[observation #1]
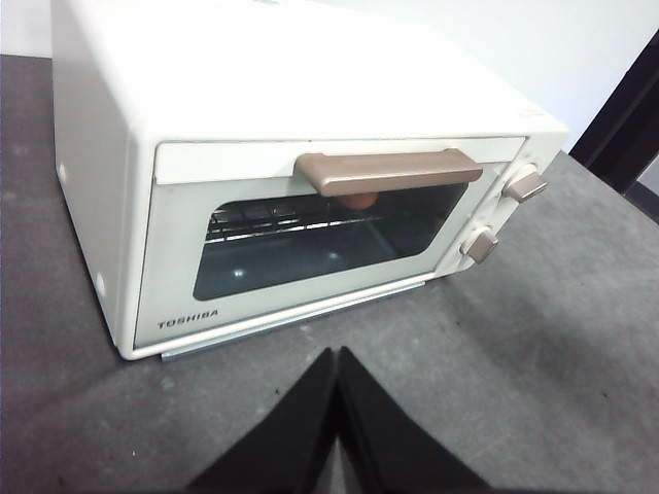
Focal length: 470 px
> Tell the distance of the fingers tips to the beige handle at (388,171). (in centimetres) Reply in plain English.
Roughly 16.7 cm.
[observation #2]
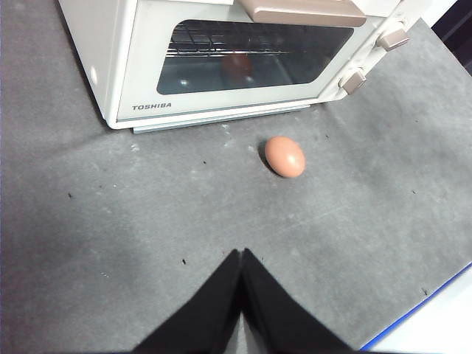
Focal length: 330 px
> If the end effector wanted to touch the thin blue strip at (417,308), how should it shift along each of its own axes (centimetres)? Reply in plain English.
Shift 21.7 cm right, 22.8 cm down and 22.9 cm forward.
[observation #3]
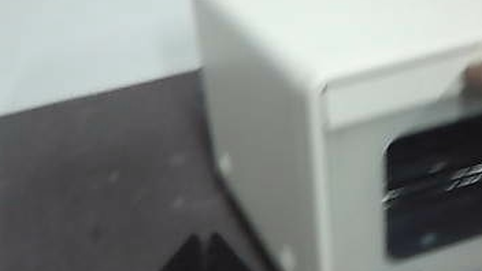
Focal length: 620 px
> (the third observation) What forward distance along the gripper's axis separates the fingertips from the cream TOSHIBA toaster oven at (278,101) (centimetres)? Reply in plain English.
19.7 cm more.
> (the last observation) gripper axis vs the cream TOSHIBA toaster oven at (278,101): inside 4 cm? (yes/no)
No.
